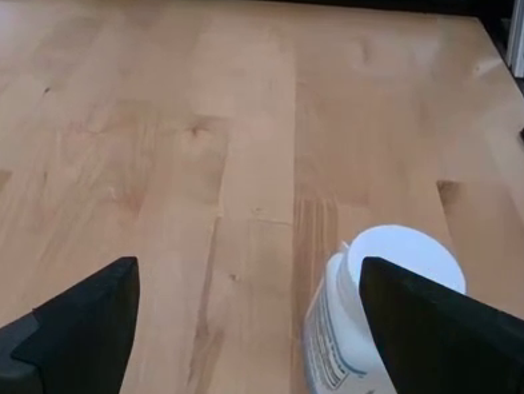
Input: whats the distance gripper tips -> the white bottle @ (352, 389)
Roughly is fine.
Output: 3 in.
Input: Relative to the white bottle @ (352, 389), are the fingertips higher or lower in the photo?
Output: Higher.
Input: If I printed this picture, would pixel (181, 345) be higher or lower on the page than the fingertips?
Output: Lower.
